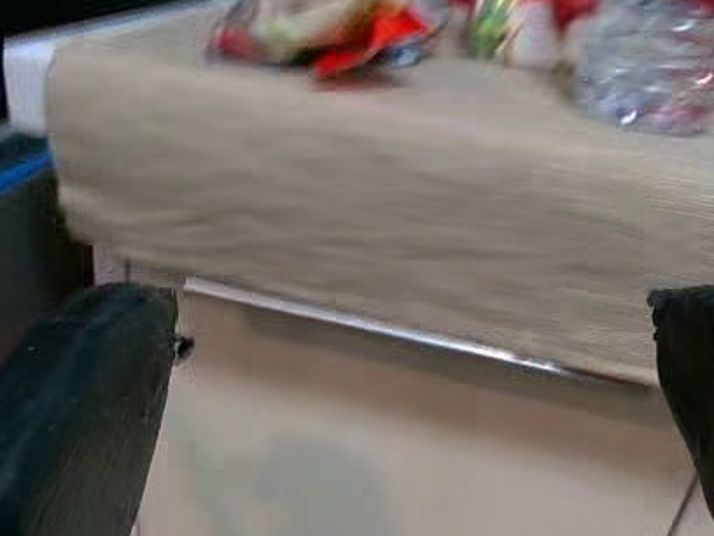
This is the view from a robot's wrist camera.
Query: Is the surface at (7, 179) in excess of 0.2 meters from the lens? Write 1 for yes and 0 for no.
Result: 1
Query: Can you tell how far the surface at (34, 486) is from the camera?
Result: Depth: 6.0 centimeters.
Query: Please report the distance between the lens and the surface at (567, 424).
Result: 33.2 centimeters.
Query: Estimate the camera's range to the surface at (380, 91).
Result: Roughly 29.6 centimeters.
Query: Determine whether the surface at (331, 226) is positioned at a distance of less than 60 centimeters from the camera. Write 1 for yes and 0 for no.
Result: 1
